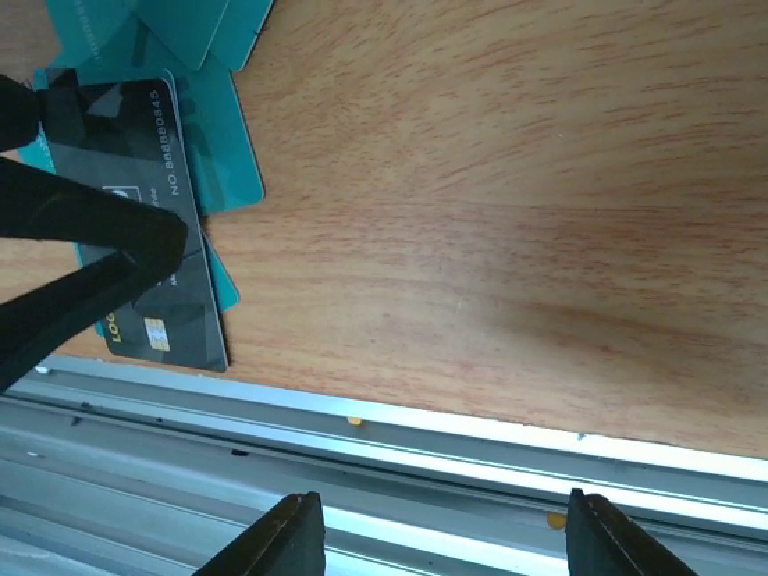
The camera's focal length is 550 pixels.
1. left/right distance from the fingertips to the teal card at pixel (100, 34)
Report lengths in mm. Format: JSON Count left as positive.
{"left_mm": 93}
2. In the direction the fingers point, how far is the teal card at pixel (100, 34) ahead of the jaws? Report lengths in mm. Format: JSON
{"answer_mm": 94}
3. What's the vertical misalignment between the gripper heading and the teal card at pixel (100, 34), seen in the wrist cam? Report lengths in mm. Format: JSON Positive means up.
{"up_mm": 80}
